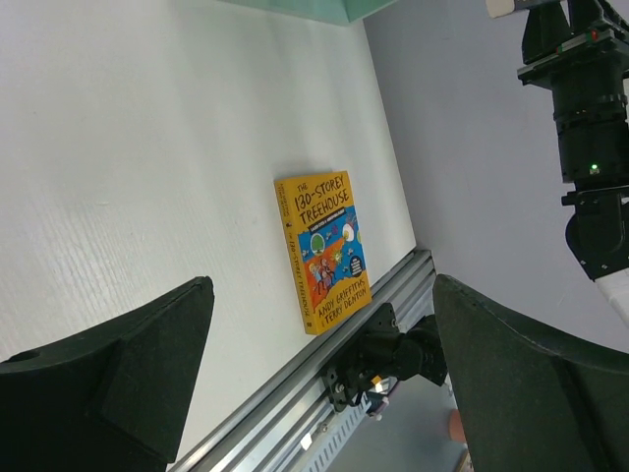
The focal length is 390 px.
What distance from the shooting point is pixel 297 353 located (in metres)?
0.478

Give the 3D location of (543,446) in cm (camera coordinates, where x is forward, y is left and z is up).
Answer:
(7.4, -4.4, -4.1)

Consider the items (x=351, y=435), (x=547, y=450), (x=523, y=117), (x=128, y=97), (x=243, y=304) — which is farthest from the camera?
(x=523, y=117)

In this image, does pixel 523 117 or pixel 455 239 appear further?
pixel 455 239

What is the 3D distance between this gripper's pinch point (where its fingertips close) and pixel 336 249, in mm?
376

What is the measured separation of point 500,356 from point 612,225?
335 mm

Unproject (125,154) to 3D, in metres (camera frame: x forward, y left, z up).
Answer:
(0.331, 0.168, 0.071)

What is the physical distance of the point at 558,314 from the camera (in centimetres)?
71.4

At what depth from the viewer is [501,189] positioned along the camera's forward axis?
0.691 metres

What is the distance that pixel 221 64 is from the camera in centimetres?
42.1

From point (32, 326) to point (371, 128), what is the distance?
0.554 m

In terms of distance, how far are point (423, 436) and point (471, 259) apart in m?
0.352

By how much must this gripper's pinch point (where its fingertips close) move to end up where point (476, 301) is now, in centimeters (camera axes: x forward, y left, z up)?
(-3.9, -4.4, 0.0)

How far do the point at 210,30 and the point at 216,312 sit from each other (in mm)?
301

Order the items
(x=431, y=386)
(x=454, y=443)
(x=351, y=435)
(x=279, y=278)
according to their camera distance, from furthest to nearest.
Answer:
(x=454, y=443) > (x=431, y=386) > (x=351, y=435) > (x=279, y=278)

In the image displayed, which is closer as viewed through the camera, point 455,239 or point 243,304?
point 243,304

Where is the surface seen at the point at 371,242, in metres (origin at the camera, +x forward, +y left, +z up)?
(0.634, -0.085, -0.010)

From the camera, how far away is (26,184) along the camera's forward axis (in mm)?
273

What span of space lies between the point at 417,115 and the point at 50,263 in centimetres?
63.9

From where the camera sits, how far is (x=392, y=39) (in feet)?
2.299

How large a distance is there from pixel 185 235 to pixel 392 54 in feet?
1.797

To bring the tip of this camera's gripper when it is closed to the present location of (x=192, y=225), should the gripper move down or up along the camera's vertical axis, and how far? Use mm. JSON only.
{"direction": "up", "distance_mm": 30}

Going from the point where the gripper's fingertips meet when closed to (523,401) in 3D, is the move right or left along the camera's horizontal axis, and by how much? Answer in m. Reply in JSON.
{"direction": "right", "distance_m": 0.042}

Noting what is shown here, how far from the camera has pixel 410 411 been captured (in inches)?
26.88

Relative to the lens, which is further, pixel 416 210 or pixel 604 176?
pixel 416 210

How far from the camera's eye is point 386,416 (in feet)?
2.034

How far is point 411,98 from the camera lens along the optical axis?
72.2 cm
